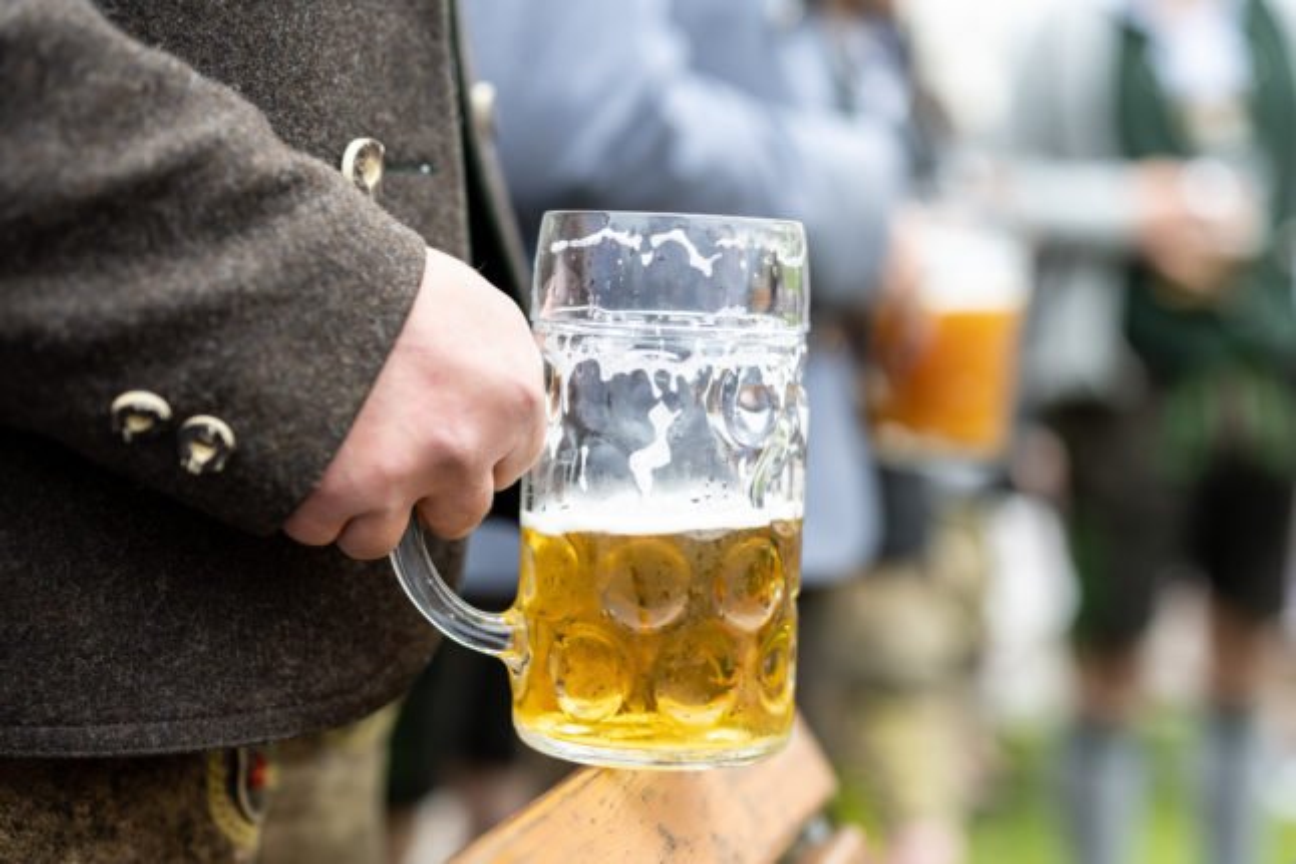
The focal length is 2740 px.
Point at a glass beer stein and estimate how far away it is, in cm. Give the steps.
Position in the image: (655, 494)
Endpoints: (626, 766), (687, 217)
Span in pixels = √((687 - 626)² + (766 - 217)²) = 552 px
Actual span ≈ 19.8 cm
Depth = focal length · actual span / span in pixels = 2740 · 19.8 / 552 = 98.3 cm
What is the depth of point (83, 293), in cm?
88.3
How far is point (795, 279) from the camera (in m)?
1.020
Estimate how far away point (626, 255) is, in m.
0.980
